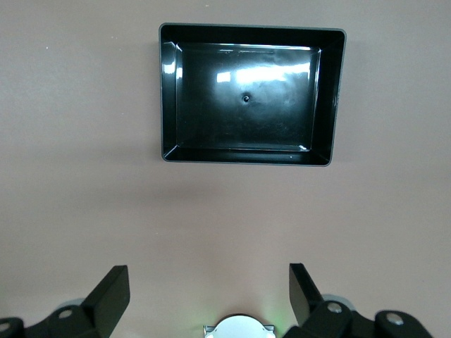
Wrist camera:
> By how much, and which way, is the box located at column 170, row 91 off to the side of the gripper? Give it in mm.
That's 99 millimetres to the left.
